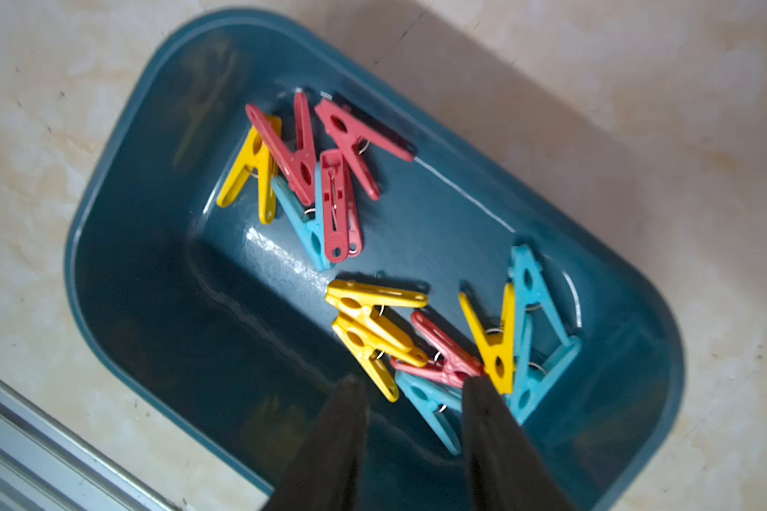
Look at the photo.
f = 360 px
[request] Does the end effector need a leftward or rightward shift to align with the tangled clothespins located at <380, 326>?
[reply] Left
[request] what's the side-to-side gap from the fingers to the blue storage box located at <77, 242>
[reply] Left: 145 millimetres
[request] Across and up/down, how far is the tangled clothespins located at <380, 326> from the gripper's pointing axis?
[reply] Left: 16 millimetres / down: 61 millimetres
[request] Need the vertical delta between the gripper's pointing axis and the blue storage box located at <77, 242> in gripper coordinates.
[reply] Up: 2 millimetres
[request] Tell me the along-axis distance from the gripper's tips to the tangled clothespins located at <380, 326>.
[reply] Approximately 91 millimetres
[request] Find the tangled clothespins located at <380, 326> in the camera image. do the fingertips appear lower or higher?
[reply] Lower
